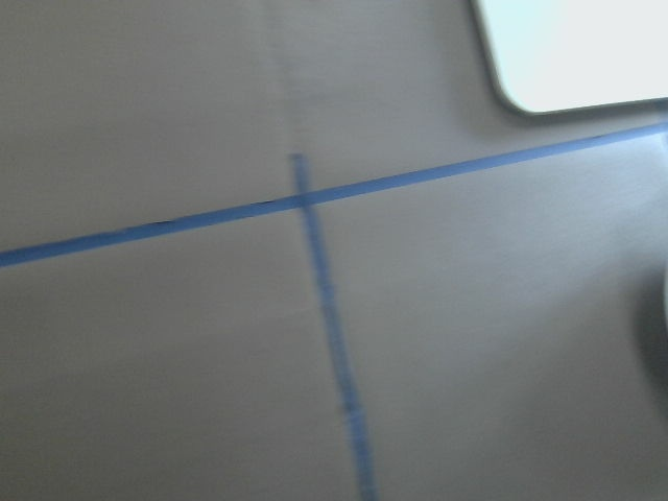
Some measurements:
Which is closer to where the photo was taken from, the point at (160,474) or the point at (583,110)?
The point at (160,474)
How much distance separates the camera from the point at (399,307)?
15 in
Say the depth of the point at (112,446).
12 in
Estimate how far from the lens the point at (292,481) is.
13 in
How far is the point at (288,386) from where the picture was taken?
14 in
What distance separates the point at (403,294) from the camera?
15 in
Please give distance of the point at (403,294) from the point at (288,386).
4 in
